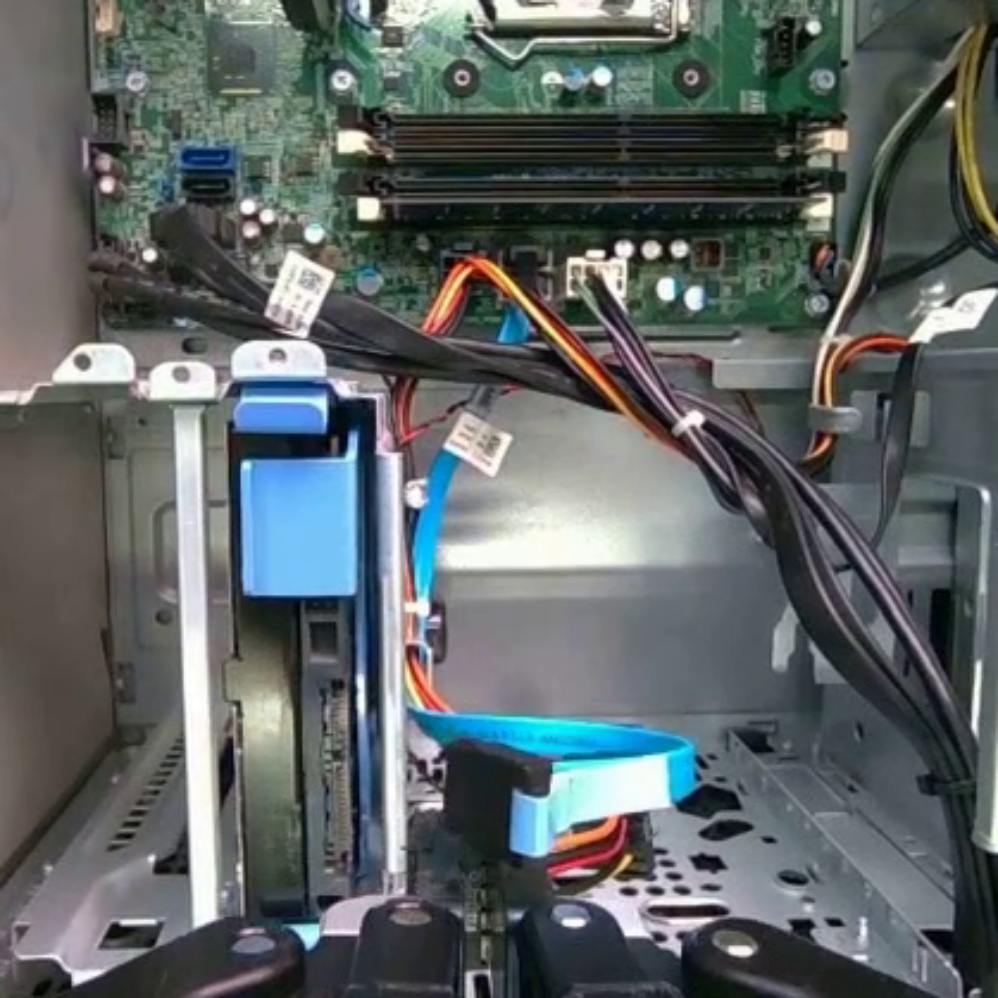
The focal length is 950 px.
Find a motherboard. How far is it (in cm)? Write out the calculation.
Location: (565, 89)
Edges: (94, 111), (839, 111)
Span in the image = 839 − 94 = 745 px
Physical span ≈ 24.1 cm
Depth = focal length × physical span ÷ span in the image = 950 × 24.1 ÷ 745 = 30.7 cm
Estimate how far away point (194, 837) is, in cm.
18.7
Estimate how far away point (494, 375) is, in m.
0.260
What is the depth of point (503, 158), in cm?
29.9
